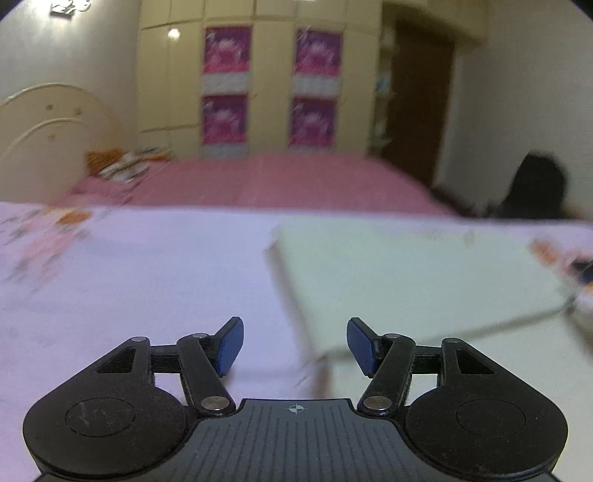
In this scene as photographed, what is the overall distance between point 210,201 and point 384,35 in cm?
260.1

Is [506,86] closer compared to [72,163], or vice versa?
[72,163]

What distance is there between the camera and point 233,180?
1328mm

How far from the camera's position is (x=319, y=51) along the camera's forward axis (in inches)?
72.21

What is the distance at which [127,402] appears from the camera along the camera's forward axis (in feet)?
0.18

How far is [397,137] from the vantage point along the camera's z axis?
2.78 m

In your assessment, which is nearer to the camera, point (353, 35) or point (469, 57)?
point (353, 35)

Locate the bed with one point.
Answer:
(148, 282)

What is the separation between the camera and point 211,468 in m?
0.04

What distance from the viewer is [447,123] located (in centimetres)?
273.5

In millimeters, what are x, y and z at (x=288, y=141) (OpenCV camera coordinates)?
(-81, -1052, 2272)

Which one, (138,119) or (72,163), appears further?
(138,119)

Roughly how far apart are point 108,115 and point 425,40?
10.283 feet

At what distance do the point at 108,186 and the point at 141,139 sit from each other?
112.1cm

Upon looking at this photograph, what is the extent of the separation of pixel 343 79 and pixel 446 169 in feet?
6.05

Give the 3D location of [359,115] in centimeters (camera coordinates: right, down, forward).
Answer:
(55.4, -131.4, 221.6)

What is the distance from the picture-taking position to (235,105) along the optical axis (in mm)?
2016

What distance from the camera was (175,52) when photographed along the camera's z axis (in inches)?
64.63
